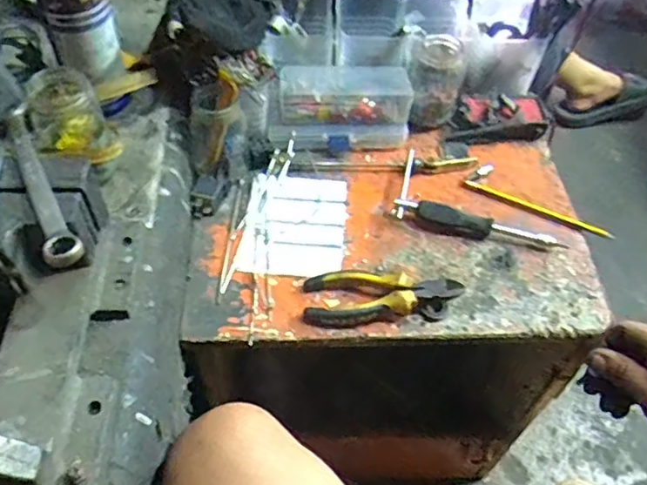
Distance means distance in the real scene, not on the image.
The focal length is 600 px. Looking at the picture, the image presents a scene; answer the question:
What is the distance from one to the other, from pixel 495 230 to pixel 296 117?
273 millimetres

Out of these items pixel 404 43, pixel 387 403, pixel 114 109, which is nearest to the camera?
pixel 114 109

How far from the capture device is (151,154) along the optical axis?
623 millimetres

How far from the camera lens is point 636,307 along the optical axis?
50.75 inches

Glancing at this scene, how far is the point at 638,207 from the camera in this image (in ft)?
4.425

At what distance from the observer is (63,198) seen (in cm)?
45.8

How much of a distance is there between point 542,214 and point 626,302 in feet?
2.404

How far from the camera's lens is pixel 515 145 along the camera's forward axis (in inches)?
30.00

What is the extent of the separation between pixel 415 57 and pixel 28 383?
57.0 centimetres

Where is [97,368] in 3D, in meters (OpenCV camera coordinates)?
(-0.180, 0.100, 0.468)

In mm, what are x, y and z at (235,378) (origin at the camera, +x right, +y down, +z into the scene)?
(-140, 217, 946)

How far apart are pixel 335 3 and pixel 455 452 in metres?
0.638

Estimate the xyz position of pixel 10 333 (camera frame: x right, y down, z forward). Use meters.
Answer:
(-0.238, 0.069, 0.446)

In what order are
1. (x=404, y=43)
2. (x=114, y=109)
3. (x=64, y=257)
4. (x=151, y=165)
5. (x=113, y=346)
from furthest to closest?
(x=404, y=43) > (x=114, y=109) > (x=151, y=165) > (x=113, y=346) > (x=64, y=257)

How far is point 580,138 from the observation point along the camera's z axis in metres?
1.506

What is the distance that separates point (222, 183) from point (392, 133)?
223 millimetres

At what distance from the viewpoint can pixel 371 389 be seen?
91.7 cm

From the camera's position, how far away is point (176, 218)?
611 millimetres

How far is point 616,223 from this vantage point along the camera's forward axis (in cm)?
131.3

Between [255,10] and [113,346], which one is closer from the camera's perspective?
[113,346]

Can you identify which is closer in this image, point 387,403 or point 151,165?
point 151,165

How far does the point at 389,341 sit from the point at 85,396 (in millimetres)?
291

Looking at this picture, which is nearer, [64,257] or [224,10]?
[64,257]
